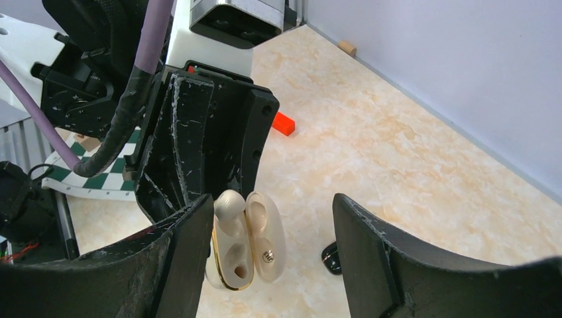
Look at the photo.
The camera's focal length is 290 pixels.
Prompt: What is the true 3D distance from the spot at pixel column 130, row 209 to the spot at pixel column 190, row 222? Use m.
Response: 0.463

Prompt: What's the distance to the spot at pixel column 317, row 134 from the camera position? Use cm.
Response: 58.9

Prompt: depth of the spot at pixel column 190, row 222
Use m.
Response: 0.107

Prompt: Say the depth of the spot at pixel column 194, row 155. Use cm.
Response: 17.0

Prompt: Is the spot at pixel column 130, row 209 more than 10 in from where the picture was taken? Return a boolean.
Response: True

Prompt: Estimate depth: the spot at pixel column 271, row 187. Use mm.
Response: 518

